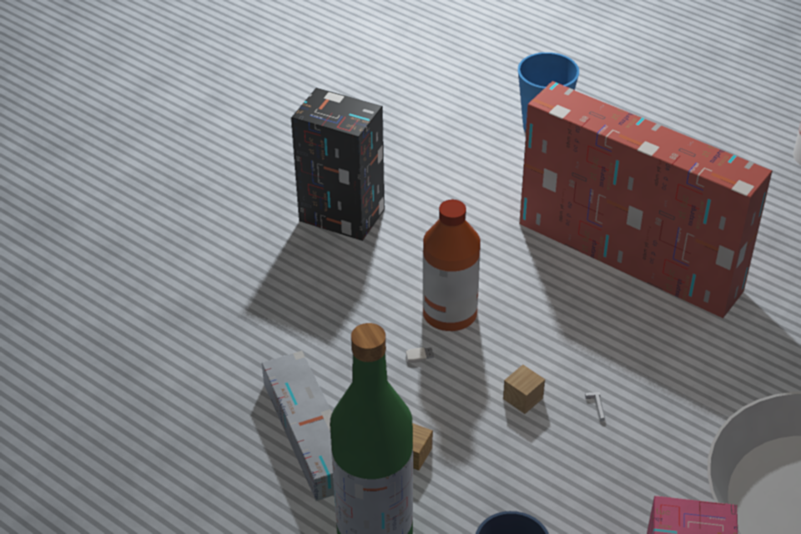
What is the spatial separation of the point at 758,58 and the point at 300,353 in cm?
86.7

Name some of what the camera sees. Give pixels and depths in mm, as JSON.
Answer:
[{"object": "block", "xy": [523, 389], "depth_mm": 1484}, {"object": "box", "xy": [303, 418], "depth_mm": 1450}]

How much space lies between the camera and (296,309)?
1617 millimetres

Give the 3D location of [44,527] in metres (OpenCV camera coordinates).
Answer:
(-0.362, 0.265, 1.397)

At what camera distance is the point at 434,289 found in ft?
5.090

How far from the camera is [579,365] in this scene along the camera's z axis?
1.551 meters

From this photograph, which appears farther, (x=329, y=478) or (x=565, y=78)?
(x=565, y=78)

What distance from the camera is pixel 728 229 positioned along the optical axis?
151.6 centimetres

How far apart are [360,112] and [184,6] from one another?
57.8 centimetres

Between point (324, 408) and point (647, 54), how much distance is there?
81.9 cm

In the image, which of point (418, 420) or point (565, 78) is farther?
point (565, 78)

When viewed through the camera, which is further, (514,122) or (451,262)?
(514,122)

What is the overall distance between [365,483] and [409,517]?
9.4 cm

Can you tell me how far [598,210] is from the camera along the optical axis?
162.1 cm

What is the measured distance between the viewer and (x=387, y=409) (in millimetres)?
1217

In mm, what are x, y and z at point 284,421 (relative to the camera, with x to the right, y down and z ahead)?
(-125, 166, 1471)

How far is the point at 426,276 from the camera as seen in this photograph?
1.550m

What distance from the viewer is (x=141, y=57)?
1983mm
